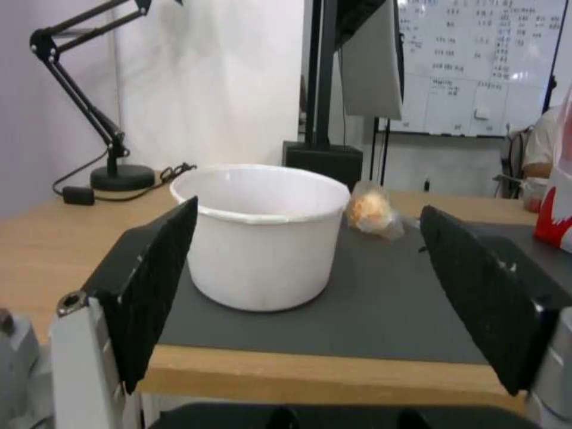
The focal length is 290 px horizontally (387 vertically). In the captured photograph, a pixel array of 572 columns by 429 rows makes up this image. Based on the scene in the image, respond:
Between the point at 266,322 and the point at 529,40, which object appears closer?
the point at 266,322

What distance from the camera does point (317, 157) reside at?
2.353 feet

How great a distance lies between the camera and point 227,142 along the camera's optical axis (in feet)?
2.818

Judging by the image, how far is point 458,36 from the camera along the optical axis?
8.537 ft

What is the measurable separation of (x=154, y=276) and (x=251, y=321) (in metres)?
0.227

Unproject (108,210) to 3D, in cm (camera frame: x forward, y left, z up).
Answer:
(55.7, 34.7, 0.7)

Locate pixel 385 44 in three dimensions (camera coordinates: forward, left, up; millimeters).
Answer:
(1665, -575, 741)

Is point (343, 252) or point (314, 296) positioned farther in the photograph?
point (343, 252)

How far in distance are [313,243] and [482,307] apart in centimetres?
21.8

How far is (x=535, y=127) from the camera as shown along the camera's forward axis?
1.884m

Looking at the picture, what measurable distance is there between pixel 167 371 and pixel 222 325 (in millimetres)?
63

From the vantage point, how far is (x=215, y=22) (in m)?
0.794

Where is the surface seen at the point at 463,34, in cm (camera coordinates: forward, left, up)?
(260.0, -161.0, 122.7)

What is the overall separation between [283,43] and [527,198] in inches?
30.38

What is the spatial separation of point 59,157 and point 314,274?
0.873 metres

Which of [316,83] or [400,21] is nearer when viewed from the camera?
[316,83]

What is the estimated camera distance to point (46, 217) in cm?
50.3

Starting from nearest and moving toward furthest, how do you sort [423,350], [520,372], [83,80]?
[520,372], [423,350], [83,80]

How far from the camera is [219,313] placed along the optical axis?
0.317 metres

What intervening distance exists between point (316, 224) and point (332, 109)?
9.000 feet

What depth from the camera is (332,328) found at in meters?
0.311

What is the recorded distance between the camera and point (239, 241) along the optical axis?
0.284 metres

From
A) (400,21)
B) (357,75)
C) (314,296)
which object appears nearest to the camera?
(314,296)
